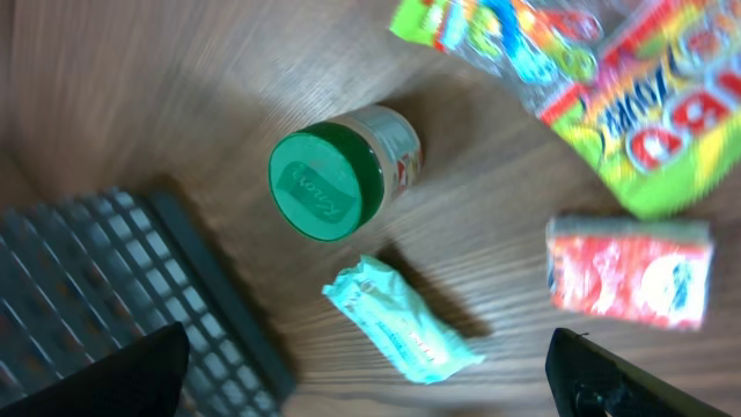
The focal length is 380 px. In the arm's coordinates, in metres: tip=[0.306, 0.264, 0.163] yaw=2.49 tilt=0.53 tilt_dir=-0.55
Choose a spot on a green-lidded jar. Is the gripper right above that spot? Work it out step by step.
Green-lidded jar: pixel (330, 180)
Going straight down, the gripper lands at: (513, 151)
Gap right in the image ≈ -0.077 m
Gap up in the image ≈ -0.006 m
Image right, in the arm's axes = (cos(yaw), sin(yaw)) = (cos(2.49), sin(2.49)) = (-0.795, 0.606)
Image up, in the arm's axes = (-sin(yaw), cos(yaw)) = (-0.606, -0.795)
Move = gap right × image right + gap up × image up = -0.077 × (-0.795, 0.606) + (-0.006) × (-0.606, -0.795) = (0.065, -0.042) m
New position = tip + move = (0.306, 0.264) + (0.065, -0.042) = (0.371, 0.222) m
Length of the move = √(0.065² + (-0.042)²) = 0.077 m
Lined up (within 0.02 m)? 0.077 ≥ 0.02, so no
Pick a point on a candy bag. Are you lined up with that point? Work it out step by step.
Candy bag: pixel (602, 104)
Going straight down, the gripper lands at: (513, 151)
Gap right in the image ≈ 0.039 m
Gap up in the image ≈ 0.036 m
Image right, in the arm's axes = (cos(yaw), sin(yaw)) = (cos(2.49), sin(2.49)) = (-0.795, 0.606)
Image up, in the arm's axes = (-sin(yaw), cos(yaw)) = (-0.606, -0.795)
Move = gap right × image right + gap up × image up = 0.039 × (-0.795, 0.606) + 0.036 × (-0.606, -0.795) = (-0.053, -0.005) m
New position = tip + move = (0.306, 0.264) + (-0.053, -0.005) = (0.253, 0.259) m
Length of the move = √((-0.053)² + (-0.005)²) = 0.053 m
Lined up (within 0.02 m)? 0.053 ≥ 0.02, so no
